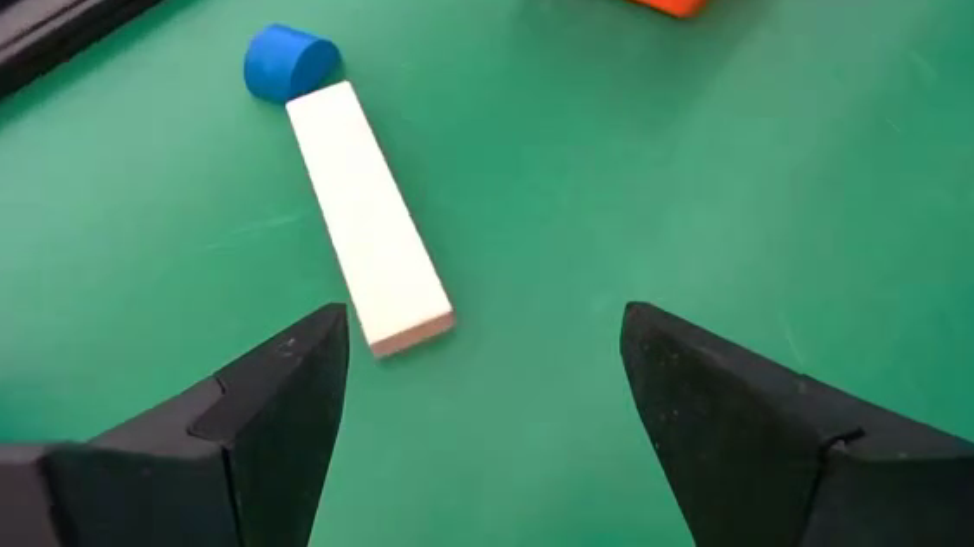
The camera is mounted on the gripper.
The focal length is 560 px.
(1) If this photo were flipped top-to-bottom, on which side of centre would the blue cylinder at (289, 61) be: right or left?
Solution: Left.
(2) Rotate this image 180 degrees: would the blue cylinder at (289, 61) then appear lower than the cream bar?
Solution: Yes.
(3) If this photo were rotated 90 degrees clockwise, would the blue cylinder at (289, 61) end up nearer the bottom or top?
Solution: Top.
